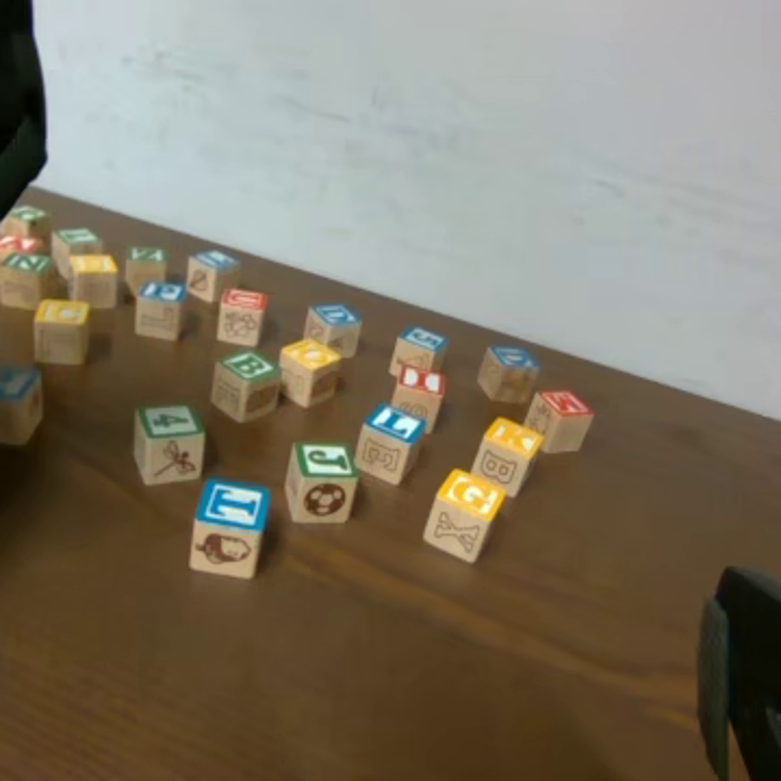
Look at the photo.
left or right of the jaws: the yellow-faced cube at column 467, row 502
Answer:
right
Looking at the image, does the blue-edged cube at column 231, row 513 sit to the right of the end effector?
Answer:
no
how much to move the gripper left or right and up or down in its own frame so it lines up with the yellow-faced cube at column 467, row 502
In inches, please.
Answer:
right: 2.5 inches, down: 5.1 inches
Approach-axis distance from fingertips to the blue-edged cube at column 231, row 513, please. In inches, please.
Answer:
7.5 inches
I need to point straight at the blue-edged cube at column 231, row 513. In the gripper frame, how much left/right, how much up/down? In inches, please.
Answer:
left: 1.9 inches, down: 4.4 inches
